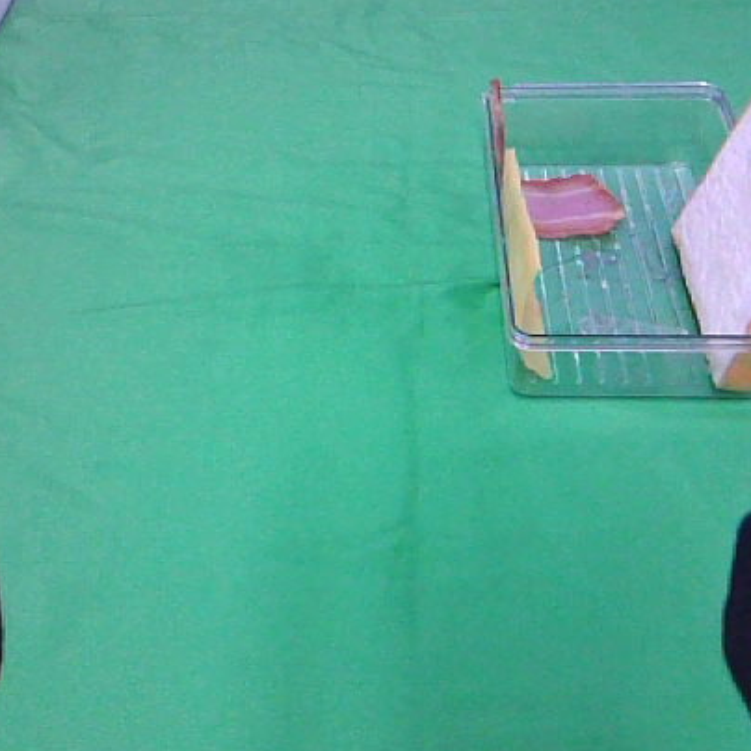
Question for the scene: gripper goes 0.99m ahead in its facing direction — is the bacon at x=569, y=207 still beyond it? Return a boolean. False
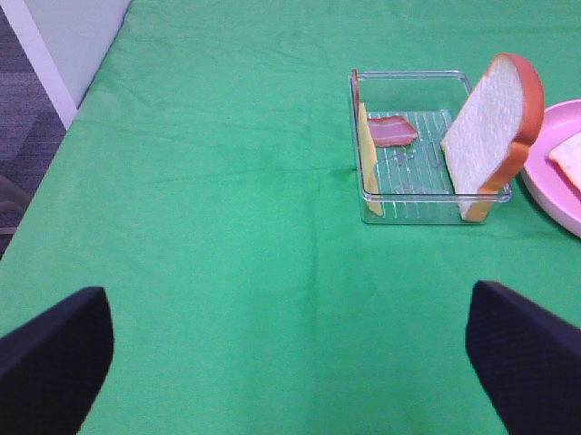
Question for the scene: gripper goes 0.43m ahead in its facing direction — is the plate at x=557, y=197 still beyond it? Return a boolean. False
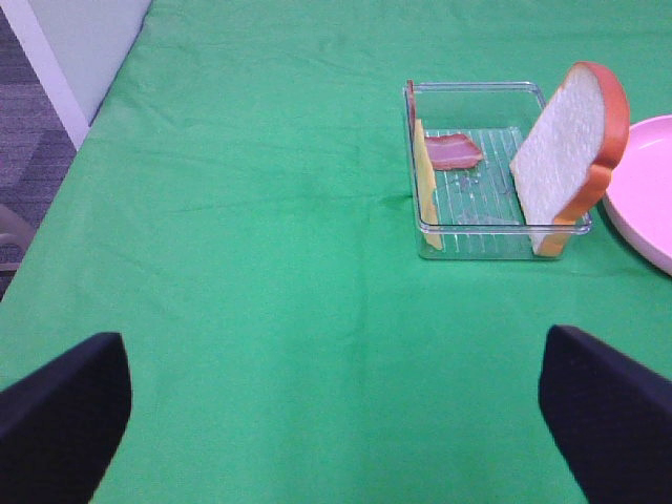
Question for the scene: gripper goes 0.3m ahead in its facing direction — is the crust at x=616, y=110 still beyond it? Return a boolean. False
